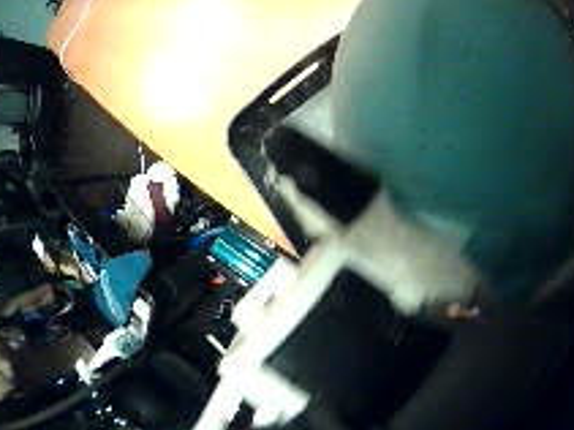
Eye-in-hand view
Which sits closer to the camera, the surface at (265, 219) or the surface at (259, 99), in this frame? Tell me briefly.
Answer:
The surface at (259, 99), it seems.
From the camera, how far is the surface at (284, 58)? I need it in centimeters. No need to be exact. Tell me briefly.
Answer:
Looks like 37 centimeters.
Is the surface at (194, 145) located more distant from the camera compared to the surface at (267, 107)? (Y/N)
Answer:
Y
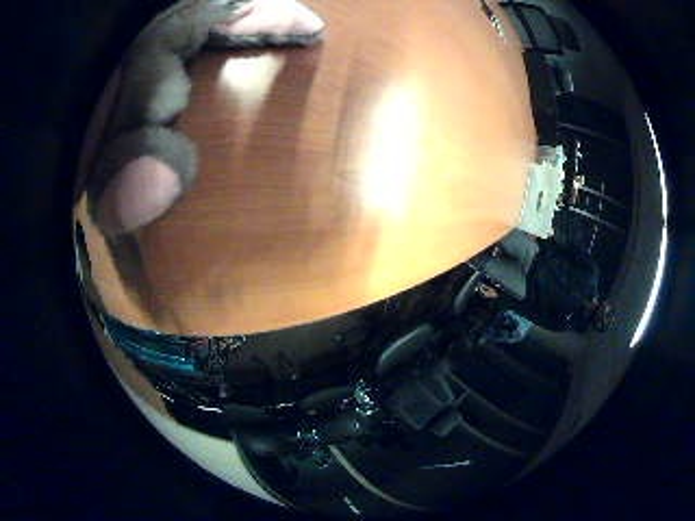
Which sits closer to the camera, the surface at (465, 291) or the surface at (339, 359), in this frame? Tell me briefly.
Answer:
The surface at (465, 291), it seems.
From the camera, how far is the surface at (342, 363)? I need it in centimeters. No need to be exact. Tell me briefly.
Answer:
Looks like 150 centimeters.
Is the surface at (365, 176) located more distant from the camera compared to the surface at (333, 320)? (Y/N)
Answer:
N
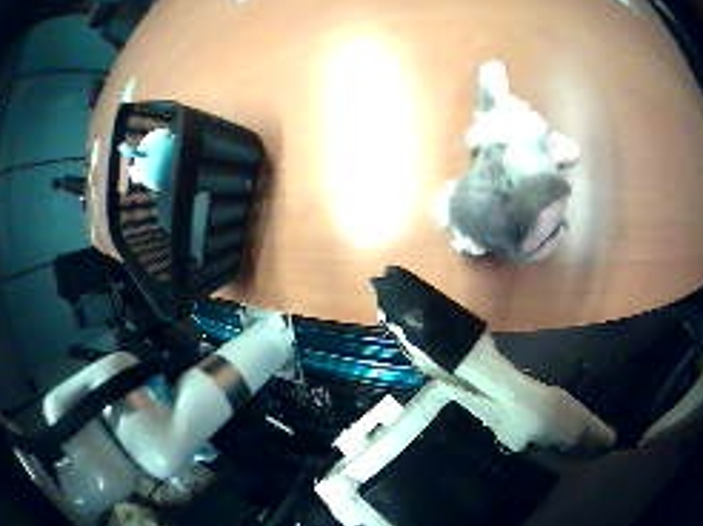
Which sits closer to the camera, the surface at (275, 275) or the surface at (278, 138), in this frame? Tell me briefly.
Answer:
The surface at (278, 138), it seems.
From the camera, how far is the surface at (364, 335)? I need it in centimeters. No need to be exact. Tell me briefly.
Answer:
Looks like 36 centimeters.
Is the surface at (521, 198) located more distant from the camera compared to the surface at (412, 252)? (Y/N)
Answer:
N
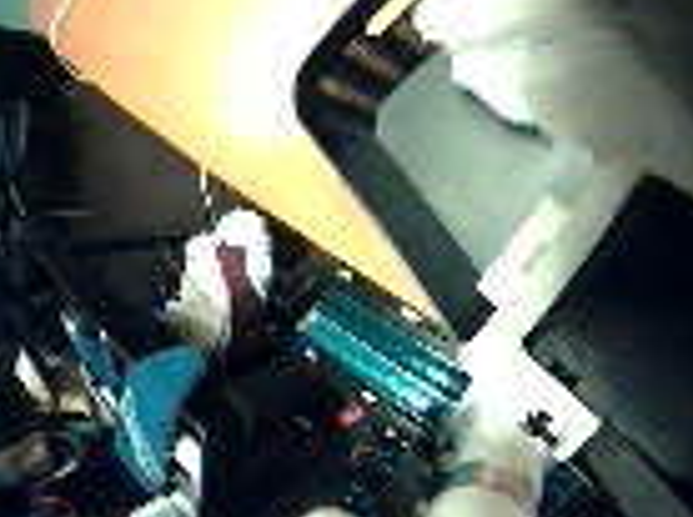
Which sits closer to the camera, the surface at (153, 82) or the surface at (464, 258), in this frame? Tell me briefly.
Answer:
The surface at (464, 258), it seems.
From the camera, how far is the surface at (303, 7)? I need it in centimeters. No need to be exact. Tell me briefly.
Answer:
Looks like 47 centimeters.
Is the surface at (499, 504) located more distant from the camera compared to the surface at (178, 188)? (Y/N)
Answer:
N
